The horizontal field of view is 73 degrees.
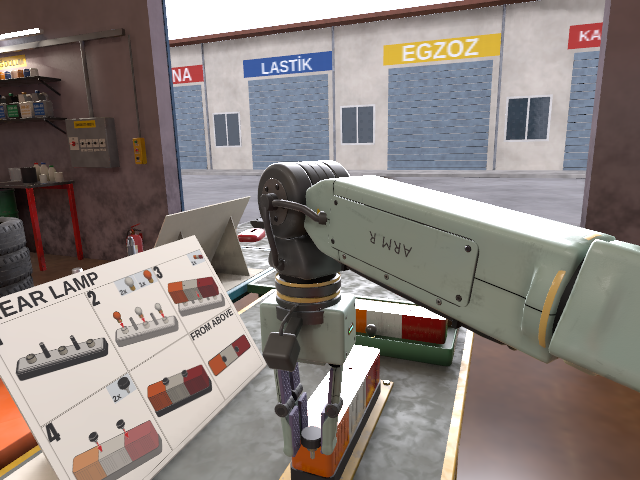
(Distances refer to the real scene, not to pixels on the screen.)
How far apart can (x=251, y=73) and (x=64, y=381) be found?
1916.3cm

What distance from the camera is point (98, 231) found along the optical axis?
4.884m

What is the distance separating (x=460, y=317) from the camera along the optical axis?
258mm

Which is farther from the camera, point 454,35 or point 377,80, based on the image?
point 377,80

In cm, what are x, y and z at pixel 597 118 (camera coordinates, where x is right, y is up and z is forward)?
(185.7, 81.3, 290.5)

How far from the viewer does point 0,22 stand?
4.765 meters

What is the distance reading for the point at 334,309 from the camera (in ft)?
1.295

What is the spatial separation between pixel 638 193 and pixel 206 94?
1870.4 centimetres

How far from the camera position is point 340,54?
16612 millimetres

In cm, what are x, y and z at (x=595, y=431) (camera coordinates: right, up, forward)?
(120.5, -83.8, 190.0)

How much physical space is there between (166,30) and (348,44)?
531.27 inches

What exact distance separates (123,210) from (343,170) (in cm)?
478.8

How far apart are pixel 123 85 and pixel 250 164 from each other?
14.934 meters

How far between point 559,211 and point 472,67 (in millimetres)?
9375

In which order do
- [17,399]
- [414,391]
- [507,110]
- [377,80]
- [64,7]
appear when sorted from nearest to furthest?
1. [17,399]
2. [414,391]
3. [64,7]
4. [507,110]
5. [377,80]

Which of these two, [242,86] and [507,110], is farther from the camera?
[242,86]

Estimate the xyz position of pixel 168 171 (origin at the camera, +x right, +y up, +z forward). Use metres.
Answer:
(-1.540, 0.696, 4.415)

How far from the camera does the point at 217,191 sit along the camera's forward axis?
1179.5cm

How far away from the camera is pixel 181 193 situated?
15.247 ft

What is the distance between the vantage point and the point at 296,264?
384mm

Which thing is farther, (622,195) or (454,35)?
(454,35)

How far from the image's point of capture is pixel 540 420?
1.982 metres

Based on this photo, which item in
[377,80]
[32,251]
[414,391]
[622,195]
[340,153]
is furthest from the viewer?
[340,153]
